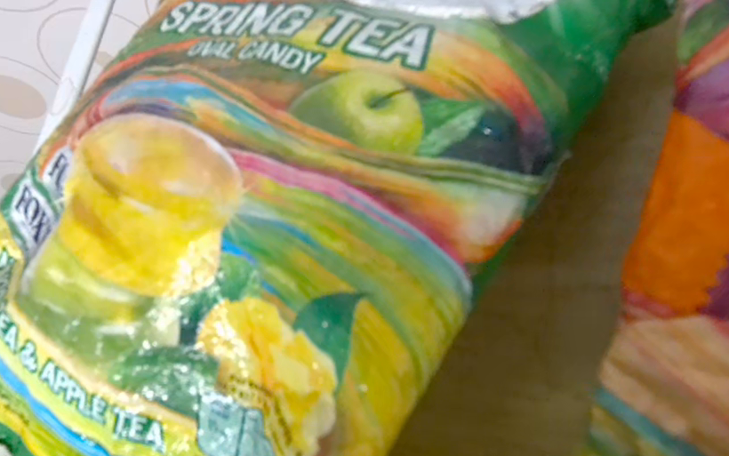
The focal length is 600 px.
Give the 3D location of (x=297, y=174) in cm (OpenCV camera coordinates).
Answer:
(-1.3, -0.9, 10.4)

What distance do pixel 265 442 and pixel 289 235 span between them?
3.1 centimetres

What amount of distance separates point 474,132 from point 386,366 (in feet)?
0.131

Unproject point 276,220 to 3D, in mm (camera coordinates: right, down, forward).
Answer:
(-16, -1, 100)

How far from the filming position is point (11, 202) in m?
0.128

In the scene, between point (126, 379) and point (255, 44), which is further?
point (255, 44)

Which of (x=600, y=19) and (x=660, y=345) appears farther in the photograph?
(x=600, y=19)

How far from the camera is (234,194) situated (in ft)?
0.343

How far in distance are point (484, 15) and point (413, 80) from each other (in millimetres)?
18

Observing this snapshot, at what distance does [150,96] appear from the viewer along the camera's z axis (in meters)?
0.119

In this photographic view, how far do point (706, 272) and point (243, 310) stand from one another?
64mm

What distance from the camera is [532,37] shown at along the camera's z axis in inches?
4.37

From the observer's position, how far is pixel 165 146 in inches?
4.40

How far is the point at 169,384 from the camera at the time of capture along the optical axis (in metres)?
0.096

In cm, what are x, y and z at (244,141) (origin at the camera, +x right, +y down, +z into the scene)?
(-2.3, -1.5, 10.9)

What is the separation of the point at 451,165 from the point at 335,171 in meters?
0.019

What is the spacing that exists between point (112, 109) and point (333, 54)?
4.8 centimetres

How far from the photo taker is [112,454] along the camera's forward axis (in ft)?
0.323

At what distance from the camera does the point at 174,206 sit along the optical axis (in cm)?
10.7

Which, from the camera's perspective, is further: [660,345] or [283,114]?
[283,114]

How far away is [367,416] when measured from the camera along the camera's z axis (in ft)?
0.304
